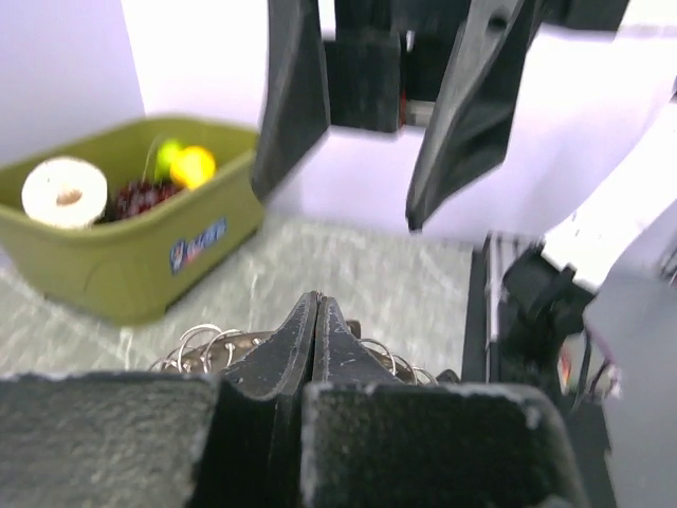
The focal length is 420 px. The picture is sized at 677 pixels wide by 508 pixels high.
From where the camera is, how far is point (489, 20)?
147 millimetres

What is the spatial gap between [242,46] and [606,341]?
73.2 centimetres

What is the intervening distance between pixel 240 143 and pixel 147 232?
1.035 feet

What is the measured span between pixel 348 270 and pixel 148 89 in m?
0.542

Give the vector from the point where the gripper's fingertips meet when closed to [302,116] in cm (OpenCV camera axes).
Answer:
(-1.1, -8.5, 4.9)

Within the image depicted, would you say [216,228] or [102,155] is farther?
[102,155]

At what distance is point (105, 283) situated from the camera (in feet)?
1.597

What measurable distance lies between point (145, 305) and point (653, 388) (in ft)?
2.083

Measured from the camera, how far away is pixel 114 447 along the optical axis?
0.030m

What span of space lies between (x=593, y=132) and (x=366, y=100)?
0.577 metres

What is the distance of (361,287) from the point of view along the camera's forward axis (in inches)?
25.20

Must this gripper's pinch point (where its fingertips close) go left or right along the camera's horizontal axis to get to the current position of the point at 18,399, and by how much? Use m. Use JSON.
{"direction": "left", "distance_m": 0.020}

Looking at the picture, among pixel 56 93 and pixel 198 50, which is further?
pixel 198 50

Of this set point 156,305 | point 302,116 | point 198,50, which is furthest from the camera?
point 198,50

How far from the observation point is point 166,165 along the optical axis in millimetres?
733

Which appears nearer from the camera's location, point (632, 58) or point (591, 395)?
point (591, 395)

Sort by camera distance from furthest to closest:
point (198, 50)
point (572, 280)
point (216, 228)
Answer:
1. point (198, 50)
2. point (216, 228)
3. point (572, 280)

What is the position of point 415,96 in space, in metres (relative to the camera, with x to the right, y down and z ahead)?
(0.041, -0.083, 0.215)

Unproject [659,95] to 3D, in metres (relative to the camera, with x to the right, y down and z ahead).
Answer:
(0.460, -0.229, 0.585)

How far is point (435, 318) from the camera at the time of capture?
0.589 m

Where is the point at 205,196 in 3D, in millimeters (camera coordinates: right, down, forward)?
(-176, -81, 554)

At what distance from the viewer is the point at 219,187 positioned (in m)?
0.579

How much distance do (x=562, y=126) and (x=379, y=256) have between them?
1.152 ft

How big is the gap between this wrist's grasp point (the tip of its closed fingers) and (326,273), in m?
0.516

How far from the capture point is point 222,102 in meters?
0.781

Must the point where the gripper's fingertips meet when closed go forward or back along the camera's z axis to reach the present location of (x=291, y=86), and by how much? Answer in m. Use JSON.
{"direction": "forward", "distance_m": 0.034}

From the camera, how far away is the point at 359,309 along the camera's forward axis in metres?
0.599
